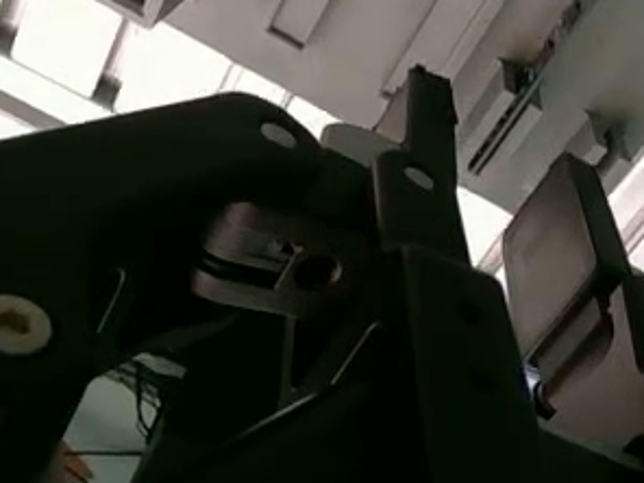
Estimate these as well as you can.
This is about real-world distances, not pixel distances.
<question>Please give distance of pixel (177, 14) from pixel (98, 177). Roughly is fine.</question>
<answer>0.22m</answer>
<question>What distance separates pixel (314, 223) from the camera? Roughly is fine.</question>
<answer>0.11m</answer>
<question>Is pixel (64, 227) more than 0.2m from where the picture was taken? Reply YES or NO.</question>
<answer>NO</answer>
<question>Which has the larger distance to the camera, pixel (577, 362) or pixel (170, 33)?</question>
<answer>pixel (170, 33)</answer>
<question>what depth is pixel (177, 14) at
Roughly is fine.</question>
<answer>0.30m</answer>
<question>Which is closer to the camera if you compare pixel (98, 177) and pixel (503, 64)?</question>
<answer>pixel (98, 177)</answer>
